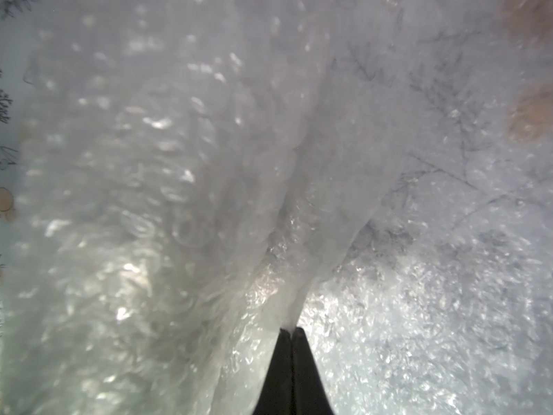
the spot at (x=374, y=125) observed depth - 3.9 in.
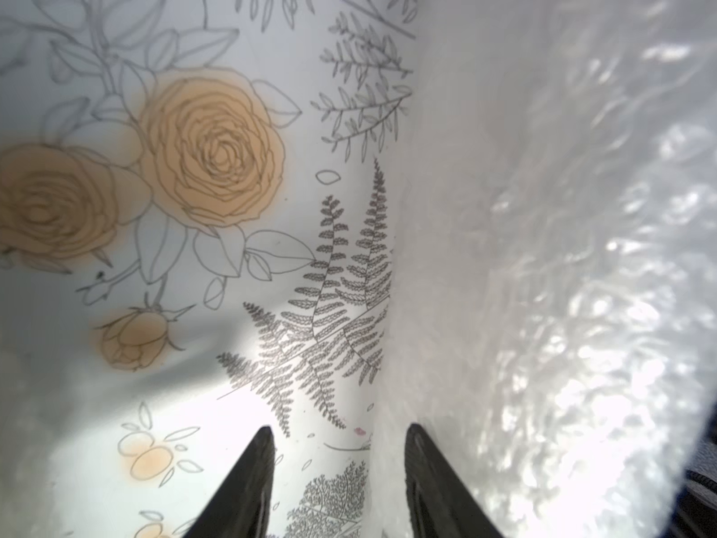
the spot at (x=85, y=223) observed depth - 2.9 in.
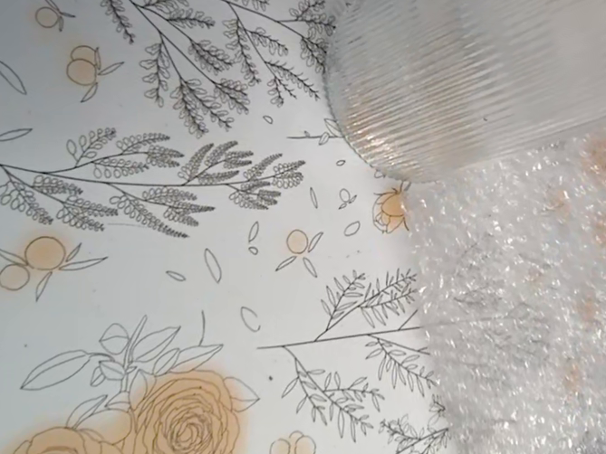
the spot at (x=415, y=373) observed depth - 10.9 in.
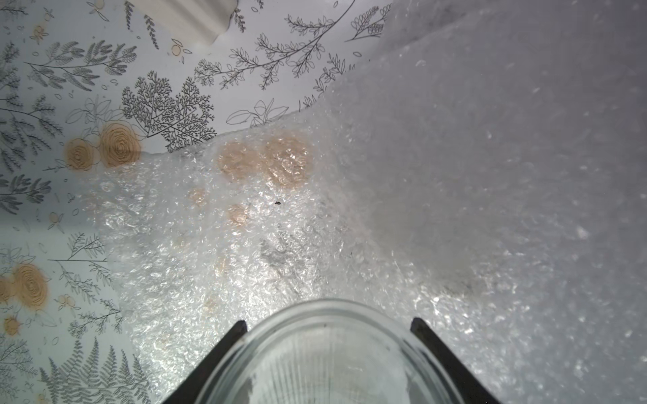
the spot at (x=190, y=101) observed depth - 7.0 in.
